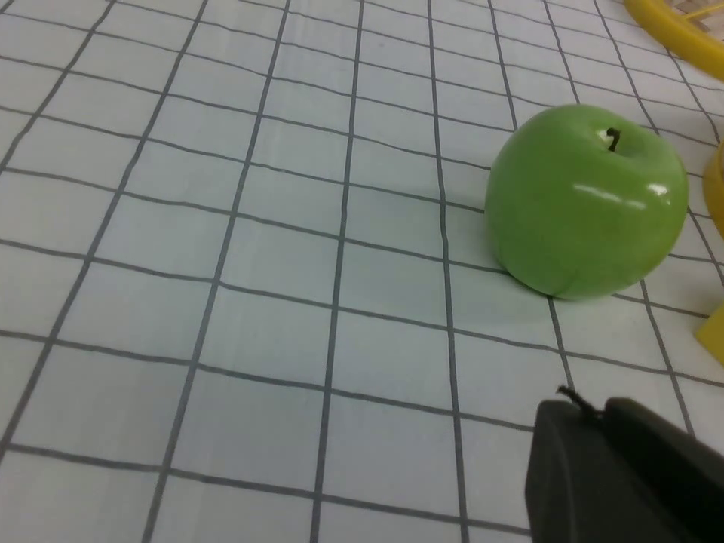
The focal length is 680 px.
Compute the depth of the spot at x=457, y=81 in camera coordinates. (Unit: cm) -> Looking through the camera, the spot at x=457, y=81 is about 42.2 cm away.
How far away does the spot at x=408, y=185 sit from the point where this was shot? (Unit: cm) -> In this image, the depth of the spot at x=408, y=185 is roughly 33.8 cm.
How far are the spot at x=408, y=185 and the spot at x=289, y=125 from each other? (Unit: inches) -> As the crow flies, the spot at x=408, y=185 to the spot at x=289, y=125 is 2.7 in.
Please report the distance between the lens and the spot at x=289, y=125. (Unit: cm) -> The range from the camera to the spot at x=289, y=125 is 34.9 cm.
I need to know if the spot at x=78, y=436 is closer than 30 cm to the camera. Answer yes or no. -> Yes
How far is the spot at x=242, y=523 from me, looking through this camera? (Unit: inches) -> The camera is separated from the spot at x=242, y=523 by 8.1 in.
